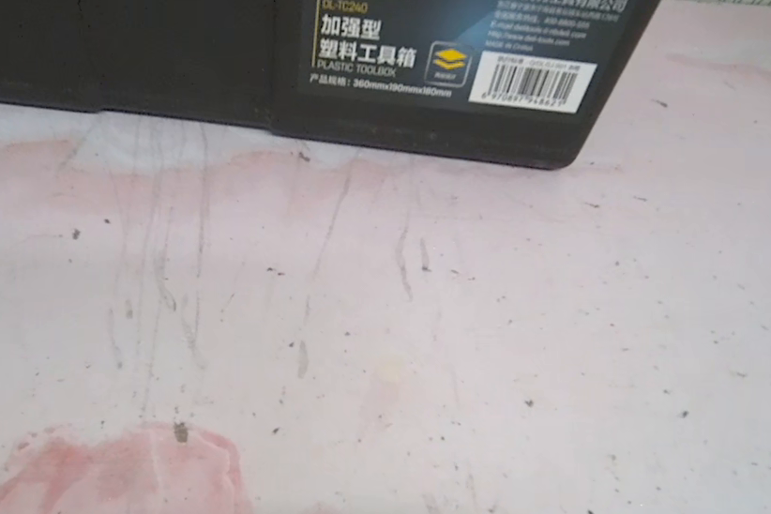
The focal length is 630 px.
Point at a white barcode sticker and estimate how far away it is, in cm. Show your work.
Location: (521, 83)
Edges: (474, 76), (586, 89)
Size in pixels = sqrt((586 - 474)^2 + (89 - 76)^2) = 113 px
Actual size: about 4.2 cm
Depth = focal length * actual size / size in pixels = 630 * 4.2 / 113 = 23.4 cm
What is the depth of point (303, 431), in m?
0.188
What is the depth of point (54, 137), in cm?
25.7
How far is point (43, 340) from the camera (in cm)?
19.9
